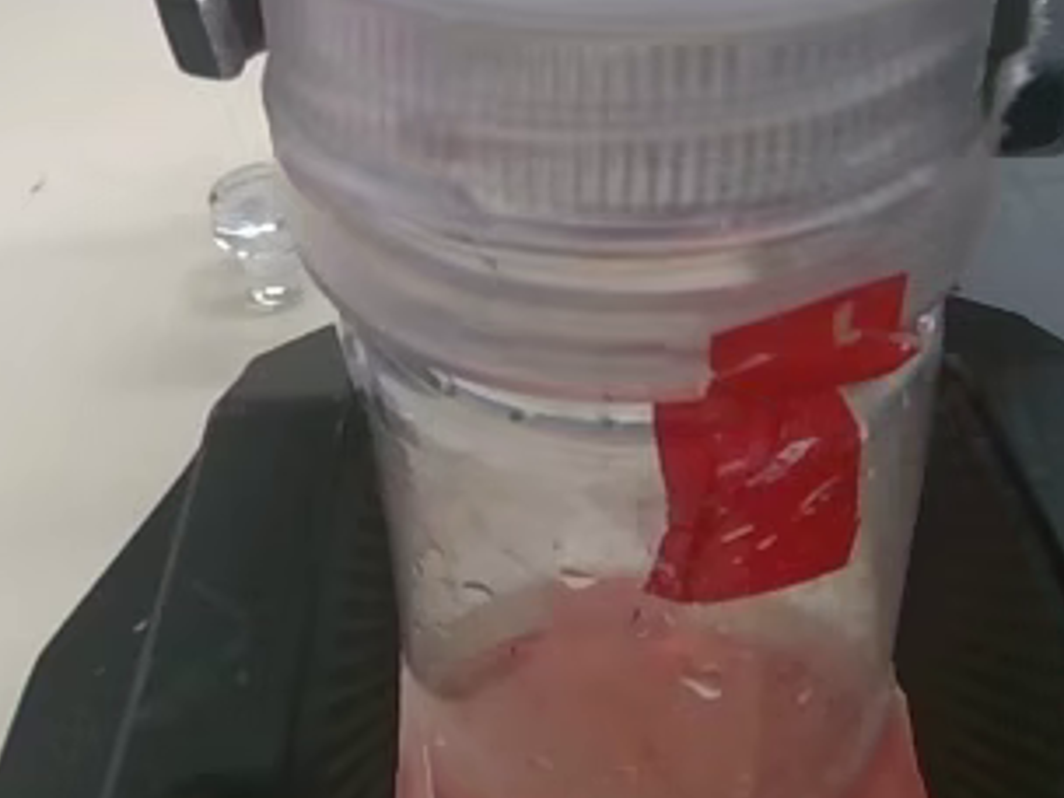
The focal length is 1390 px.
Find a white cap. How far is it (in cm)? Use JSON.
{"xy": [649, 12], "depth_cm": 5.4}
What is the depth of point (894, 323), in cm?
6.3
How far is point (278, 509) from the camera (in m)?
0.07
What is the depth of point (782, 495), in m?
0.07
